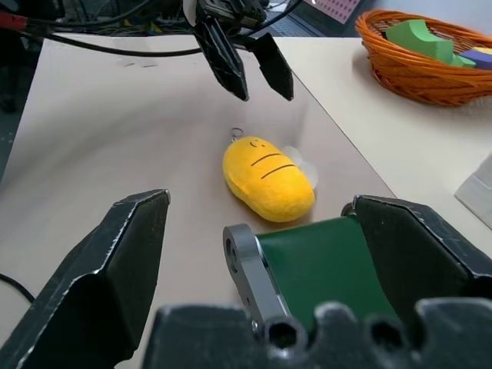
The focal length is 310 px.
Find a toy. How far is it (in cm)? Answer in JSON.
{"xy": [269, 177], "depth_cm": 26.6}
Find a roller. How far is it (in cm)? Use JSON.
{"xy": [247, 269], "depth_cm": 17.9}
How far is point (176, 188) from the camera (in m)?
0.299
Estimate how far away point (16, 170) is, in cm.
28.6
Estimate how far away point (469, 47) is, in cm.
51.8
